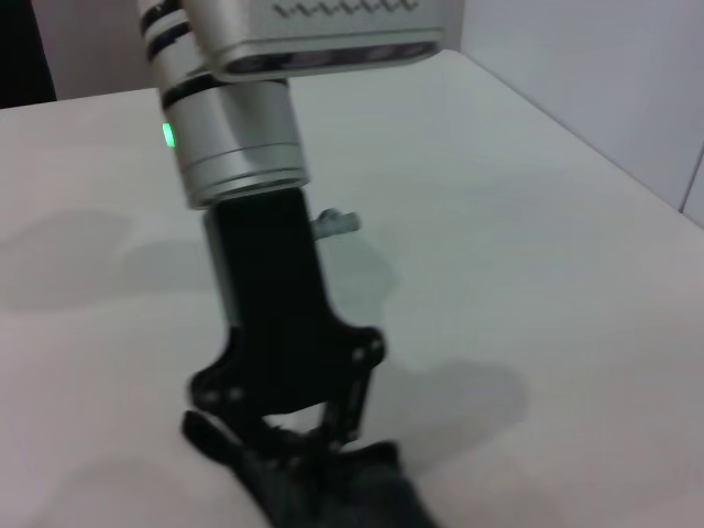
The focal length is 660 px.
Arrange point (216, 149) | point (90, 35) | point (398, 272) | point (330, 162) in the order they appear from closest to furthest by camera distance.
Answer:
1. point (216, 149)
2. point (398, 272)
3. point (330, 162)
4. point (90, 35)

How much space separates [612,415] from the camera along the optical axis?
40.1cm

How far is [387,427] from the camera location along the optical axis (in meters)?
0.389

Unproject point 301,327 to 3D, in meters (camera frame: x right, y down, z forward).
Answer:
(-0.024, 0.025, 0.273)

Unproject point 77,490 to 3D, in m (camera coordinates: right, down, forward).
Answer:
(-0.148, 0.118, 0.353)

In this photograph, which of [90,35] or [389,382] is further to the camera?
[90,35]

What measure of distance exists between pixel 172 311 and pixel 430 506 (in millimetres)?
220

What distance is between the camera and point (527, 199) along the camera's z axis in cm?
58.1

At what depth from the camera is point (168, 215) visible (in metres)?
0.549

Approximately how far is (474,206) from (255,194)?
1.107 feet

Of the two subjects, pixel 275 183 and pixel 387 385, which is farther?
pixel 387 385

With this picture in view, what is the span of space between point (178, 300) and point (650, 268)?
0.350m

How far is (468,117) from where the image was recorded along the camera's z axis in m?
0.697

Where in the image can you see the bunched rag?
(331, 488)

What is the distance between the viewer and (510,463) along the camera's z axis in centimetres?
37.2

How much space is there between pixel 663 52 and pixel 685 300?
206mm

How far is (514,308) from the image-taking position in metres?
0.472

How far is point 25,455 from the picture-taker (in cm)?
36.9
